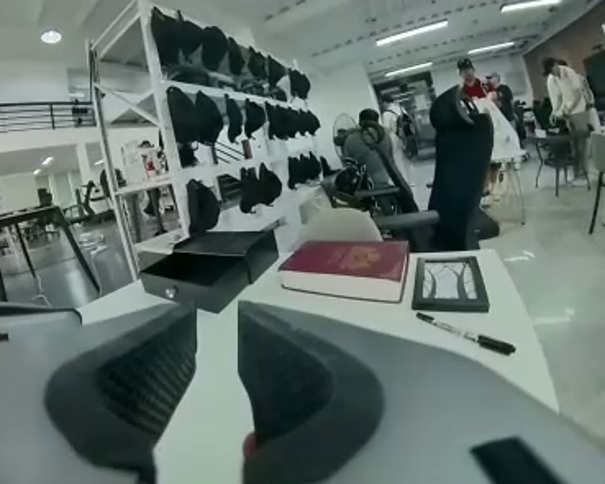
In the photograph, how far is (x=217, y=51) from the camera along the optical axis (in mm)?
999

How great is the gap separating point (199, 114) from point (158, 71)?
26.1 cm

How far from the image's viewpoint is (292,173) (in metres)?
1.860

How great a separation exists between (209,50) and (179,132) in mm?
563

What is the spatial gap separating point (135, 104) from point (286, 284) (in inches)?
41.48

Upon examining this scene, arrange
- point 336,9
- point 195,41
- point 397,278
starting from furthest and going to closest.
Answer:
point 336,9 > point 195,41 > point 397,278

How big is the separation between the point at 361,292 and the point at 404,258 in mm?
96

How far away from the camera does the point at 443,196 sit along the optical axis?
3.702 ft

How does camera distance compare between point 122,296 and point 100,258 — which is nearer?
point 122,296

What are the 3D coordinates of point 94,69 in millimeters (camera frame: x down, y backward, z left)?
(-952, -830, 1124)

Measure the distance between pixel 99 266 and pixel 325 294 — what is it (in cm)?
256.3

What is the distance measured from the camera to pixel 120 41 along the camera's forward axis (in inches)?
30.54

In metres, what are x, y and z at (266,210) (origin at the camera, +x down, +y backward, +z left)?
(-0.193, -1.566, 0.222)

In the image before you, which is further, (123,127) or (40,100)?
(40,100)

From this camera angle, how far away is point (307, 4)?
7.538 ft

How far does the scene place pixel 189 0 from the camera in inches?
56.33

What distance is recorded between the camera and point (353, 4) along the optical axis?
2.502m

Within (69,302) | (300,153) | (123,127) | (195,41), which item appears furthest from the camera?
(300,153)

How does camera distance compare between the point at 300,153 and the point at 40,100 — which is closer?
the point at 300,153

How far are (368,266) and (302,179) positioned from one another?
5.404ft

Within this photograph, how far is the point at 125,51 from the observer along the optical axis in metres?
0.886

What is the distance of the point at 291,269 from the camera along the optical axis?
48.7 centimetres

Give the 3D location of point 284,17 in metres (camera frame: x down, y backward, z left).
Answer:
(-2.858, -2.451, 0.014)
